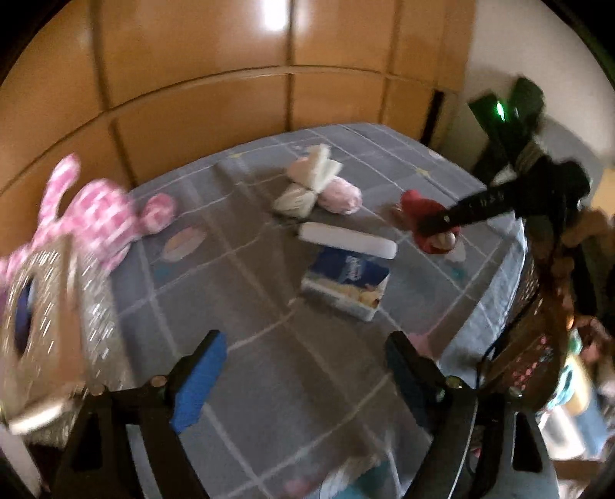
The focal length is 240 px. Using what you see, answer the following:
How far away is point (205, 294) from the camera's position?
0.232 meters

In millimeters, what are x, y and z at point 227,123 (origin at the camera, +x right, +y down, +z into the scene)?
(-170, -314, 425)

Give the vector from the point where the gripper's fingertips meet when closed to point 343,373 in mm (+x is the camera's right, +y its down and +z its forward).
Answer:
(33, 58, 61)

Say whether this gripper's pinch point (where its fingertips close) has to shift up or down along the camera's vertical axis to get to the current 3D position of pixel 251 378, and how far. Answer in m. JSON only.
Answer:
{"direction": "down", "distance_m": 0.060}

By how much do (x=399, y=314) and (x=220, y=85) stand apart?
0.511m

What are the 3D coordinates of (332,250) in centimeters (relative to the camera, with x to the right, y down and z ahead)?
(2.8, -1.8, 24.5)

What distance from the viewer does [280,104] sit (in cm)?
46.5

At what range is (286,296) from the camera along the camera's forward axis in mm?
239

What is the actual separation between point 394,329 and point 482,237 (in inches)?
10.81

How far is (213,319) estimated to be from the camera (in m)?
0.216

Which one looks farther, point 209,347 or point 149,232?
point 149,232

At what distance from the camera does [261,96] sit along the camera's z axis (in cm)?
42.4

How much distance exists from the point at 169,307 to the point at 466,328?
12.95 inches

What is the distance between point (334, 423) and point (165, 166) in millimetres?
519

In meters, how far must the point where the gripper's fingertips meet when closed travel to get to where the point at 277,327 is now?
0.093

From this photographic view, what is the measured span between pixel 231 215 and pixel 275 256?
0.098 metres

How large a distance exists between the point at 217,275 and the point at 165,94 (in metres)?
0.369

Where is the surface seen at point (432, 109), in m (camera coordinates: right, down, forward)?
(0.614, -0.770, 0.836)

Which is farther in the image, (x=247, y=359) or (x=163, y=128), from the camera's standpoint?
(x=163, y=128)

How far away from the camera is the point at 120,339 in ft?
0.600

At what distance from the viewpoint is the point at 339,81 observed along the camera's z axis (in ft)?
1.636

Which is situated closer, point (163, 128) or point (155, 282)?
point (155, 282)

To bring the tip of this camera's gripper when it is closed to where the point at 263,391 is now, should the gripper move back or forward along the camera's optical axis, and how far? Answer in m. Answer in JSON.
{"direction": "forward", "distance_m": 0.048}

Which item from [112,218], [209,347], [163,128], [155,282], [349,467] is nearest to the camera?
[209,347]

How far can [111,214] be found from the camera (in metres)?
0.181

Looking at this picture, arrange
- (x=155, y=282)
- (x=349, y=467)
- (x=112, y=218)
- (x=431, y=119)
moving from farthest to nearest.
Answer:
(x=431, y=119) → (x=155, y=282) → (x=112, y=218) → (x=349, y=467)

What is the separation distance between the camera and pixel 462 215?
174 millimetres
